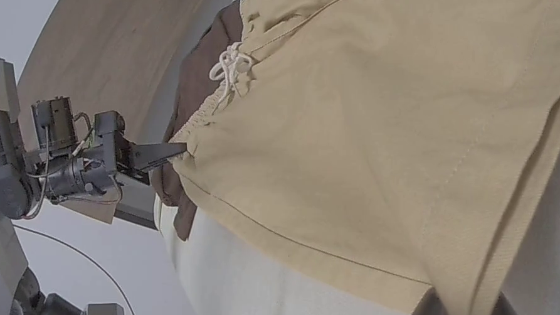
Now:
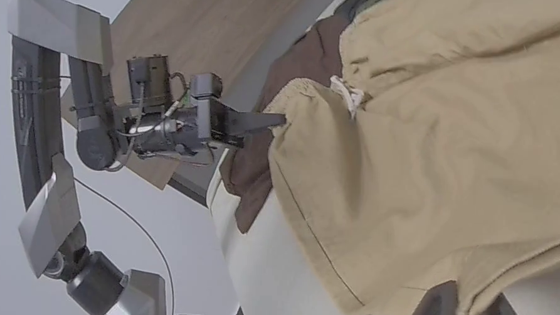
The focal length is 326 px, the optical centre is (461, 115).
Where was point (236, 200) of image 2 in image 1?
[174, 211]
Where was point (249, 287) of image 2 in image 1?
[198, 291]
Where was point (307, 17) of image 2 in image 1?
[215, 10]
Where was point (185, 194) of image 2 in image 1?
[133, 222]
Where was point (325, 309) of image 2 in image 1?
[253, 285]
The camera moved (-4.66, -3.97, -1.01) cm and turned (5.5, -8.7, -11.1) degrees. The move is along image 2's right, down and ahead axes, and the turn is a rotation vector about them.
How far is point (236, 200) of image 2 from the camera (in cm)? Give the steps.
Same point in image 1: (174, 211)
Lens distortion: too large to triangulate
Depth by eye ≈ 56.0 cm
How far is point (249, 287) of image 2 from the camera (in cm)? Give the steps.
Same point in image 1: (198, 291)
Lens distortion: too large to triangulate
Depth by eye ≈ 34.8 cm
